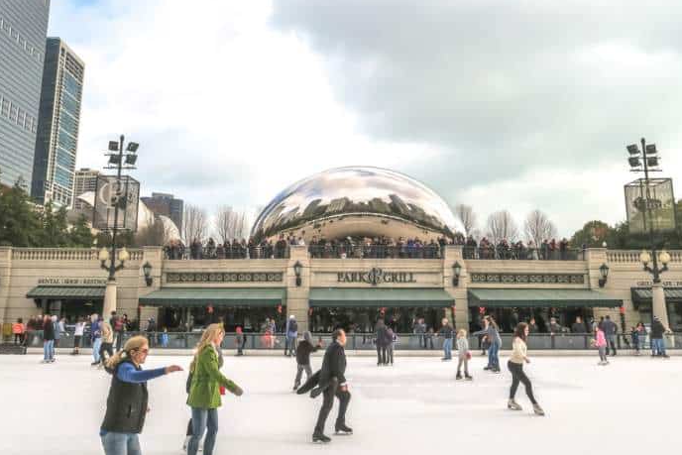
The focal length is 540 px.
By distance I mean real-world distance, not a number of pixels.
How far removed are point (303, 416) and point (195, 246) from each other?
23.5 meters

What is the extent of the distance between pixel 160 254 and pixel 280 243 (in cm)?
664

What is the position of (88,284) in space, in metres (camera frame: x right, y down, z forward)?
(-13.95, 3.13, 29.94)

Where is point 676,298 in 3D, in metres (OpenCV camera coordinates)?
(17.98, 3.82, 29.17)

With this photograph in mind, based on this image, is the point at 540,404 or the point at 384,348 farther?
the point at 384,348

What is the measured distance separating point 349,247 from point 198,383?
81.0 feet

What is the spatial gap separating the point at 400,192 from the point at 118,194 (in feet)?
62.3

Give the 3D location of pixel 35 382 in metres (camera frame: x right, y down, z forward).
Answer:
(-7.02, 3.55, 12.46)

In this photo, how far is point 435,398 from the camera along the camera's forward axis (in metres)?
10.3

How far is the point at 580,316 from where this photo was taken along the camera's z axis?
97.2 feet

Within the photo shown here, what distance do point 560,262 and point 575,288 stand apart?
1634 mm

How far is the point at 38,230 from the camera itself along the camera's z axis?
40.3 meters

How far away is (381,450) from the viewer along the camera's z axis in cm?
633

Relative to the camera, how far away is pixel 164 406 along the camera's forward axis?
31.0 feet

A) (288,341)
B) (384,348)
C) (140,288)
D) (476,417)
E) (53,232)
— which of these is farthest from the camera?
(53,232)

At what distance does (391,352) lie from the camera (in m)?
17.8

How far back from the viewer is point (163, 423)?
26.1 feet

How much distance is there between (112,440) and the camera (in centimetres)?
421

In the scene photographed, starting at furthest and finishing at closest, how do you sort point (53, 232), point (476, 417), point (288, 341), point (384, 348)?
point (53, 232)
point (288, 341)
point (384, 348)
point (476, 417)

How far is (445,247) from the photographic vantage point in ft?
97.3

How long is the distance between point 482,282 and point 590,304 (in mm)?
5496

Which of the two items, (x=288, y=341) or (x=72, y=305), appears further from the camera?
(x=72, y=305)

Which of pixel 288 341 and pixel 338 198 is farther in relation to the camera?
pixel 338 198
